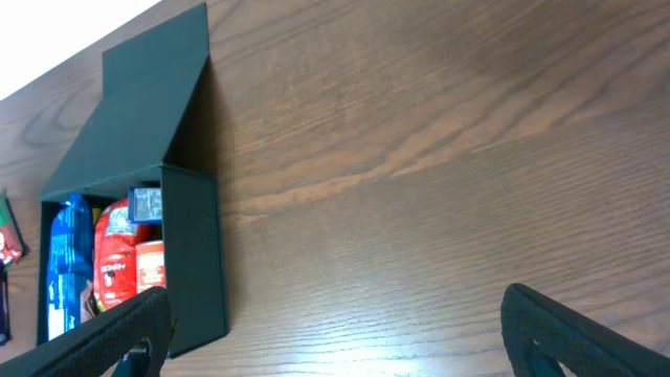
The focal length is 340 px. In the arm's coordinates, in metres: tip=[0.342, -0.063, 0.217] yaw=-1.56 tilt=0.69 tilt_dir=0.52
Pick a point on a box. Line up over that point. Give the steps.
Box: at (119, 157)
Where the gripper would land: (427, 264)
Error right in the image ≈ -0.317 m
Error up in the image ≈ 0.107 m
Image right, in the arm's axes = (cos(yaw), sin(yaw)) = (cos(-1.56), sin(-1.56)) = (0.011, -1.000)
Image up, in the arm's axes = (-sin(yaw), cos(yaw)) = (1.000, 0.011)
Move = error right * image right + error up * image up = -0.317 * (0.011, -1.000) + 0.107 * (1.000, 0.011) = (0.104, 0.318) m
Goal = tip + move = (0.342, -0.063) + (0.104, 0.318) = (0.446, 0.255) m
Distance to move = sqrt(0.104^2 + 0.318^2) = 0.335 m
Already lined up (within 0.02 m)? 0.335 >= 0.02, so no
